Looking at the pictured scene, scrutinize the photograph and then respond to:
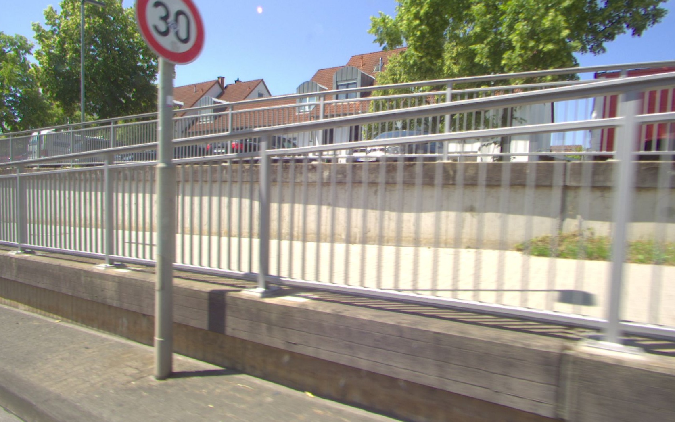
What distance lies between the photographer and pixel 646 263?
15.6ft

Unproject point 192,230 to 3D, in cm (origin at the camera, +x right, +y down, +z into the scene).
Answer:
(-136, 18, 376)

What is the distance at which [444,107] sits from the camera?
2.37 metres

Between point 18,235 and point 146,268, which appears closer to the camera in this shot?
point 146,268

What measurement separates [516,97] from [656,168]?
443cm

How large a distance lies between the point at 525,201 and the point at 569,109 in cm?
141

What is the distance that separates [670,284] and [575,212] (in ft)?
6.45

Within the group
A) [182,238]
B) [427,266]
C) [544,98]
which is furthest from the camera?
[427,266]

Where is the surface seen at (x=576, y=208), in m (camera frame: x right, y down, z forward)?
(3.43, -0.04, 5.62)

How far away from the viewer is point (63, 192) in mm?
5192

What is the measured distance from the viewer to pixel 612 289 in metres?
3.52

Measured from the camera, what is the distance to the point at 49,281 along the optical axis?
5065 mm

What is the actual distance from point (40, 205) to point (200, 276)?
330cm

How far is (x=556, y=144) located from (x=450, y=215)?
183 cm

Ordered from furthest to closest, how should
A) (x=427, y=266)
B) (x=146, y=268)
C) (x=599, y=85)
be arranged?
(x=427, y=266) → (x=146, y=268) → (x=599, y=85)

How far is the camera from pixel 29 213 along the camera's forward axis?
579 cm

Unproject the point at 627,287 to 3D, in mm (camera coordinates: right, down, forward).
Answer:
(2723, 690, 3646)

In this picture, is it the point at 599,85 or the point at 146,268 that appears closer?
the point at 599,85

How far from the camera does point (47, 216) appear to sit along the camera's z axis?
5.50m

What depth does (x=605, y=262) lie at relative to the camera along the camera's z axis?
4.95m

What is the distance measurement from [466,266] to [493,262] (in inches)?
19.9

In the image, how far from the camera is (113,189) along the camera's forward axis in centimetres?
455
